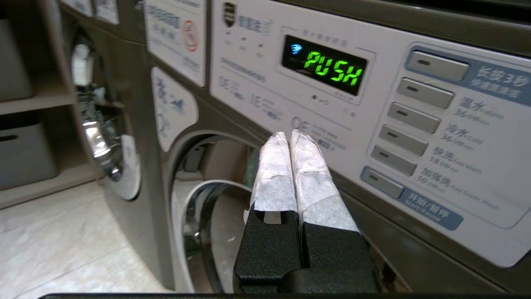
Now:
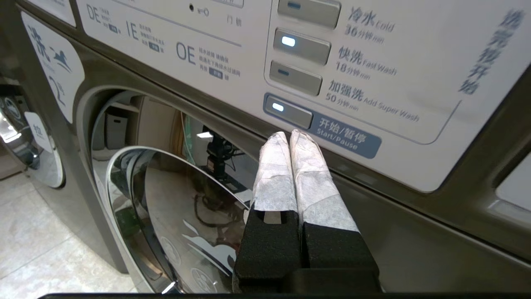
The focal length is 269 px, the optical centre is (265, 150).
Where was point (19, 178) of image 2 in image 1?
[92, 185]
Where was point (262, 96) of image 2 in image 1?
[361, 168]
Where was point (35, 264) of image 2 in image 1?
[94, 265]
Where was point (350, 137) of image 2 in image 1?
[435, 211]
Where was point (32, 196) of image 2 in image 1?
[100, 202]
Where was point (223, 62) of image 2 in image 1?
[332, 138]
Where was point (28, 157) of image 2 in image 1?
[110, 170]
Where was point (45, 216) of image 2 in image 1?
[108, 222]
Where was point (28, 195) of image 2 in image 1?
[98, 201]
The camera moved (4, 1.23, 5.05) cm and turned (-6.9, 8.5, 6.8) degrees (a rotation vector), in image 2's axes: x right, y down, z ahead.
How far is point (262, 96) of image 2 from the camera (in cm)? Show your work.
Same point in image 1: (361, 168)
Lens distortion: small
With the camera's turn undone = (361, 168) rotated by (6.9, -8.5, -6.8) degrees = (318, 127)
Disparity in x = 318 - 262 = 56 px
Pixels from centre = 318 - 265 = 53 px
Depth = (focal length · move right - pixels from centre · move ahead) / disparity = (269 · 4 - 53 · 5.05) / 56 = (1076 - 267.65) / 56 = 808.35 / 56 = 14.4 cm
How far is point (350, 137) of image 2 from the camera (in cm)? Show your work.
Same point in image 1: (435, 211)
Lens distortion: small
With the camera's turn undone = (435, 211) rotated by (6.9, -8.5, -6.8) degrees = (385, 158)
Disparity in x = 385 - 350 = 35 px
Pixels from centre = 385 - 265 = 120 px
Depth = (focal length · move right - pixels from centre · move ahead) / disparity = (269 · 4 - 120 · 5.05) / 35 = (1076 - 606) / 35 = 470 / 35 = 13.4 cm
